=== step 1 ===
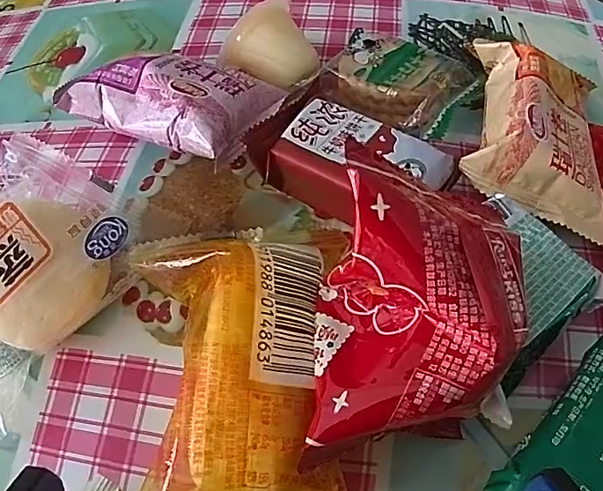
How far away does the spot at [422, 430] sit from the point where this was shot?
I'd estimate 16.5 centimeters.

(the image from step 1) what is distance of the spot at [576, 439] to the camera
13.5 centimeters.

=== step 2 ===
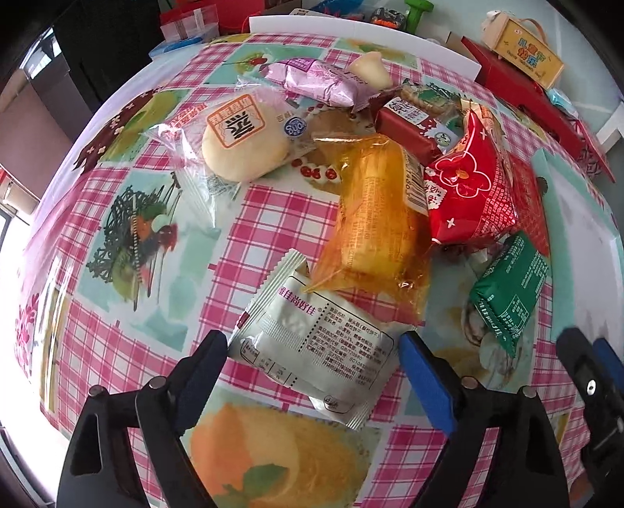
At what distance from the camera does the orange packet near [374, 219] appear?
Close to 9.6 centimeters.

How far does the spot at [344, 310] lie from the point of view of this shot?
It's about 10.2 centimeters away.

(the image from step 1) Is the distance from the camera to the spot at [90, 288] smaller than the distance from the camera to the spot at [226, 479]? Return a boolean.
false

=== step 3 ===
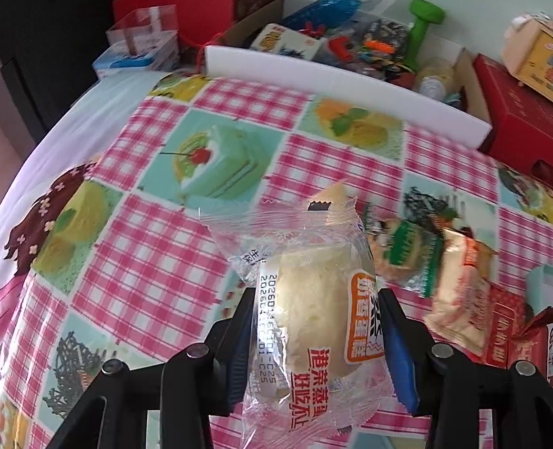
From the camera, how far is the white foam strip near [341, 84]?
Somewhere near 32.8 centimeters.

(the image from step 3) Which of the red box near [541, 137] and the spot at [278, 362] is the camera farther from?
The red box near [541, 137] is farther.

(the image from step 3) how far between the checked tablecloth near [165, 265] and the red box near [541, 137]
I'd say 52.6 centimeters.

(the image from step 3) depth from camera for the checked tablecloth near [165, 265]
Close to 22.5 centimeters.

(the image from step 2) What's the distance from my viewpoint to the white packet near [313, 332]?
Roughly 9.8 centimeters.

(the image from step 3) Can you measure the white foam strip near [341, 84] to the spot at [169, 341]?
roughly 33.2 centimeters

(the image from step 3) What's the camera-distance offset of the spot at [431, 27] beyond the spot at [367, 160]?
My estimate is 15.4 centimeters.

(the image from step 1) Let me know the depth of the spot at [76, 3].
That's 33.5 centimeters.

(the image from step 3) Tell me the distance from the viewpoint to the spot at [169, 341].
It's roughly 19.5 centimeters from the lens.

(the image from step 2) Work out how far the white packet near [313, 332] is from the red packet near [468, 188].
It comes to 9.9 centimeters.

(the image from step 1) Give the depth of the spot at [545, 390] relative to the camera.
About 16.9 centimeters from the camera.

